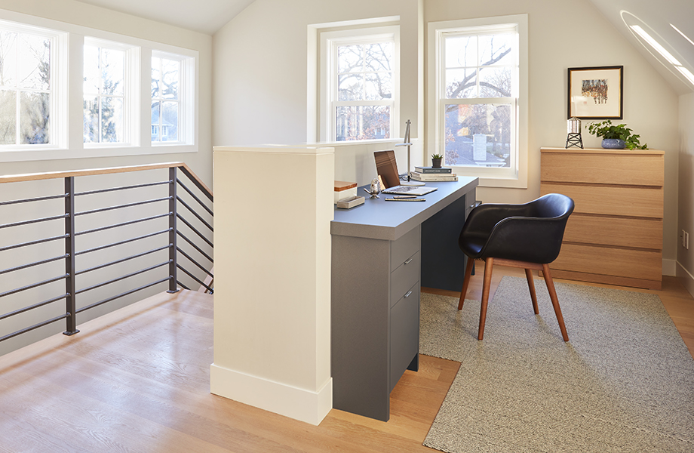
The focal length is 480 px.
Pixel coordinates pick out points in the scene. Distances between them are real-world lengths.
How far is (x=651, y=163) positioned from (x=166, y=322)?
11.7ft

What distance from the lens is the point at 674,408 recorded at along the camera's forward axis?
194 cm

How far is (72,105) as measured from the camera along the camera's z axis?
13.3 feet

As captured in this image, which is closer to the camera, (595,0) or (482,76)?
(595,0)

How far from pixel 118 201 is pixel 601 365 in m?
4.12

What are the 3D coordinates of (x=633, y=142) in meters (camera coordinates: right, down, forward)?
(2.23, -0.65, 3.71)

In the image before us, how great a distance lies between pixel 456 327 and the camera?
2818 mm

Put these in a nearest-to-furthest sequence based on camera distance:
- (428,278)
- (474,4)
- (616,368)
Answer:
(616,368), (428,278), (474,4)

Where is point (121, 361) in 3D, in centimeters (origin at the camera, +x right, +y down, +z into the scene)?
(-109, 65, 231)

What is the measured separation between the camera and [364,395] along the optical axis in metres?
1.88

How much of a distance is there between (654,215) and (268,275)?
3.11 meters

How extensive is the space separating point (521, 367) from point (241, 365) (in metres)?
1.33

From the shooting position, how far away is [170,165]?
318 centimetres

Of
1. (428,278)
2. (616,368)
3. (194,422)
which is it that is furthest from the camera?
(428,278)

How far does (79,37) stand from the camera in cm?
407

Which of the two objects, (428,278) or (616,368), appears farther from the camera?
(428,278)

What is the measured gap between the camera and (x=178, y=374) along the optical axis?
2.20 meters

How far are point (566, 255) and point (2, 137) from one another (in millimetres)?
4547

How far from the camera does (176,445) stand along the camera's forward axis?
65.6 inches

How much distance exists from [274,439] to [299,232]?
2.47ft

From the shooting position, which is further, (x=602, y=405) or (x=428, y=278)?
(x=428, y=278)

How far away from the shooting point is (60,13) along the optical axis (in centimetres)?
390

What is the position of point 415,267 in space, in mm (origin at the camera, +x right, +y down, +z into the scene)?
(309, 186, 2156)
